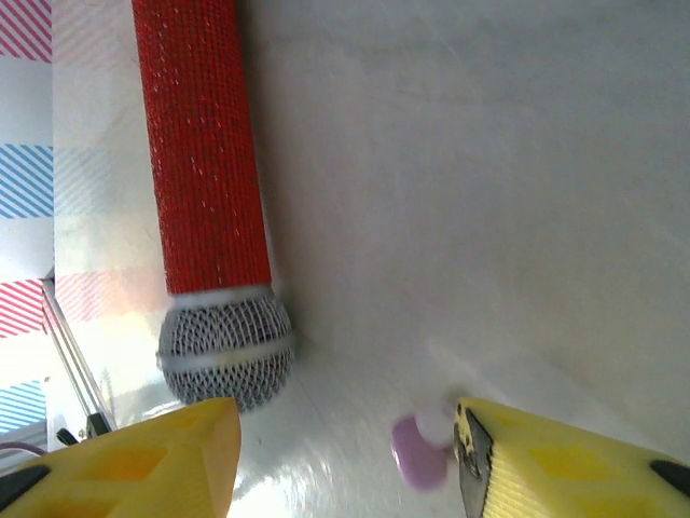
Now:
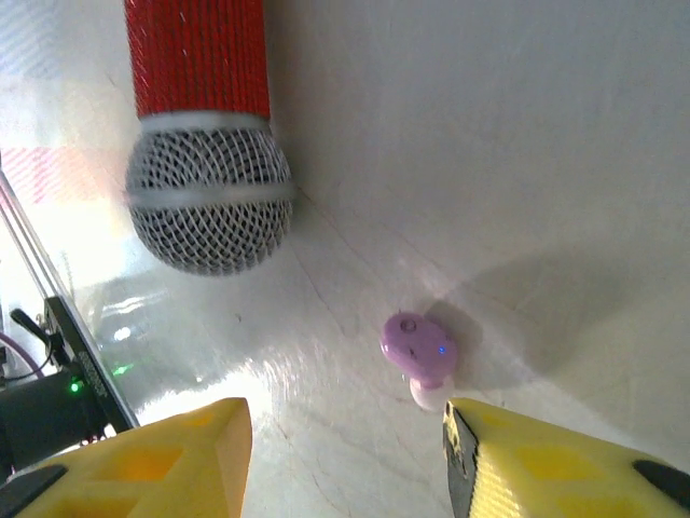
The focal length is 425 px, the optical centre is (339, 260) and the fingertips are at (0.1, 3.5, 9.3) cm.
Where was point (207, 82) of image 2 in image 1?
[219, 268]
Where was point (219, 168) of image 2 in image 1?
[230, 335]
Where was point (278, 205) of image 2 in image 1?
[280, 356]
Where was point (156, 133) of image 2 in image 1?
[182, 309]
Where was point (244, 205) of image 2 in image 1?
[251, 361]
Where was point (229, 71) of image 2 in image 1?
[235, 257]
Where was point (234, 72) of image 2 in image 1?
[239, 257]
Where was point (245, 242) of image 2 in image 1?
[254, 390]
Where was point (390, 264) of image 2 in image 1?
[378, 397]
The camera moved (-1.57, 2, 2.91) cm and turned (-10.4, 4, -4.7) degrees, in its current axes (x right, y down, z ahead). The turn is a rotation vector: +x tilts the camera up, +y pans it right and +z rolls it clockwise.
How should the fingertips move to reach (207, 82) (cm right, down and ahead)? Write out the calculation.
In image 1: (219, 268)
Lens distortion: small
Without the rotation = (219, 268) rotated by (10.4, -4, 4.7) degrees = (187, 178)
Disparity in y = 178 − 82 = 96 px
Pixels from centre = 178 − 260 = -82 px
Depth = (focal length × move down − pixels from centre × move ahead) ÷ disparity = (425 × 2 − (-82) × 2.91) ÷ 96 = (850 − (-238.62)) ÷ 96 = 1088.62 ÷ 96 = 11.3 cm
Right of the camera = (x − centre x) × depth ÷ focal length = (207 − 339) × 11.3 ÷ 425 = -3.5 cm
Down from the camera = (y − centre y) × depth ÷ focal length = (82 − 260) × 11.3 ÷ 425 = -4.7 cm
From the fingertips = (right, down, depth) − fingertips = (-3.5, -4.7, 11.3) − (0.1, 3.5, 9.3) = (-3.6, -8.2, 2.0) cm
Between the fingers? no
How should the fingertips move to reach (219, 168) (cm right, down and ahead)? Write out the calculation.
In image 1: (230, 335)
Lens distortion: small
Without the rotation = (230, 335) rotated by (10.4, -4, 4.7) degrees = (197, 247)
Disparity in y = 247 − 168 = 79 px
Pixels from centre = 247 − 260 = -13 px
Depth = (focal length × move down − pixels from centre × move ahead) ÷ disparity = (425 × 2 − (-13) × 2.91) ÷ 79 = (850 − (-37.83)) ÷ 79 = 887.83 ÷ 79 = 11.2 cm
Right of the camera = (x − centre x) × depth ÷ focal length = (219 − 339) × 11.2 ÷ 425 = -3.2 cm
Down from the camera = (y − centre y) × depth ÷ focal length = (168 − 260) × 11.2 ÷ 425 = -2.4 cm
From the fingertips = (right, down, depth) − fingertips = (-3.2, -2.4, 11.2) − (0.1, 3.5, 9.3) = (-3.3, -5.9, 1.9) cm
Between the fingers? no
